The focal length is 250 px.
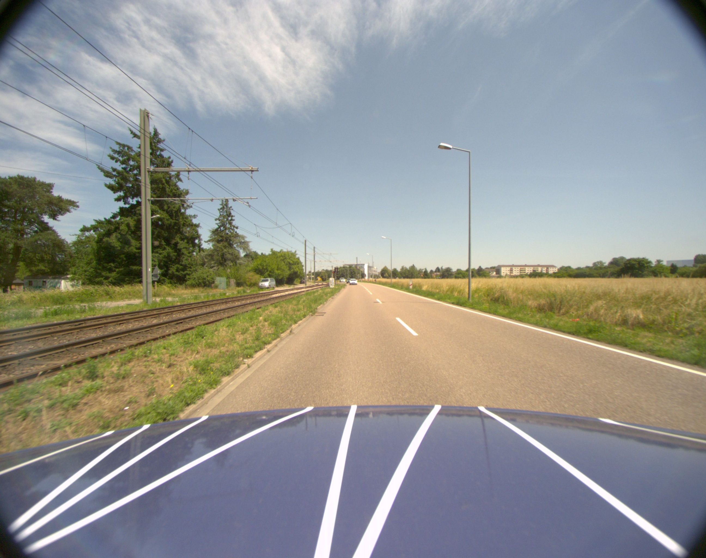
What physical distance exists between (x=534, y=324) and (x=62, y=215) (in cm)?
5166

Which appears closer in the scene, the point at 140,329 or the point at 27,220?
the point at 140,329

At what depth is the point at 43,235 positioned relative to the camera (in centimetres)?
3001

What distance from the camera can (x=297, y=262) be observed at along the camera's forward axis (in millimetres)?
73156

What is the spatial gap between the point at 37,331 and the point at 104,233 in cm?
3120

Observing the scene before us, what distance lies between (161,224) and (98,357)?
40.3 meters

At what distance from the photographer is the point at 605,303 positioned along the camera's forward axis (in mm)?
8378

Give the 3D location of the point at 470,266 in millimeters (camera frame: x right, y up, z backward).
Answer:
(6340, 858, -13504)

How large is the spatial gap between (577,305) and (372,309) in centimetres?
844

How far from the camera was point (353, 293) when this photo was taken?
2712 centimetres

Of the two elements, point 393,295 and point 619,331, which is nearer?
point 619,331

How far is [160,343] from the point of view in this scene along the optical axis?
6.27 meters

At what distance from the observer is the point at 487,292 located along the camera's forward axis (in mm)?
15061

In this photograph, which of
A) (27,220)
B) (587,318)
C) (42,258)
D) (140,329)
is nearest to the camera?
(587,318)

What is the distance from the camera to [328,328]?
8504 millimetres

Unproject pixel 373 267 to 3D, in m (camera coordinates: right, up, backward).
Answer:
(5.72, 4.16, -73.66)

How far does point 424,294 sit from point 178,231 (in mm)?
34745

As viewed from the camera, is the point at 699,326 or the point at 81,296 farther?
the point at 81,296

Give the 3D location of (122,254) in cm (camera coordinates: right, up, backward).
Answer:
(-2934, 341, -3142)

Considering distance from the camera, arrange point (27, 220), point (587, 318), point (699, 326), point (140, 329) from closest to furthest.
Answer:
point (699, 326), point (587, 318), point (140, 329), point (27, 220)

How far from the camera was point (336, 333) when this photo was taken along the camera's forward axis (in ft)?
25.4

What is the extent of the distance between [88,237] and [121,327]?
5150cm

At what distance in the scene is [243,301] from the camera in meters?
18.3
